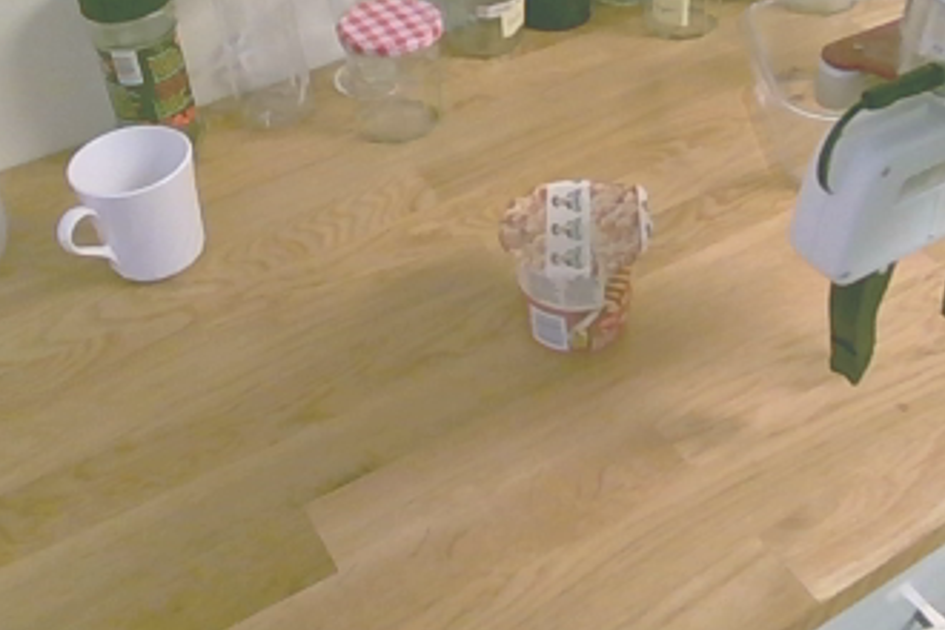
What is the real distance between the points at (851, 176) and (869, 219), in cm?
2.5
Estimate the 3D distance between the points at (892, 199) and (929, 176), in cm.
2.7
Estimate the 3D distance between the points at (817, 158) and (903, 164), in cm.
3.7
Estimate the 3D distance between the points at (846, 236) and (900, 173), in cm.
3.7
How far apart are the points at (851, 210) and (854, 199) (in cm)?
0.6
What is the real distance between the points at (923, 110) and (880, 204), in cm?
4.8
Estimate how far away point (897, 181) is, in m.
0.505
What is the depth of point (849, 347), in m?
0.601
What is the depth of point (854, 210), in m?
0.501
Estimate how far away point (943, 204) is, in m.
0.538
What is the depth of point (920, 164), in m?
0.509
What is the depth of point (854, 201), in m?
0.499
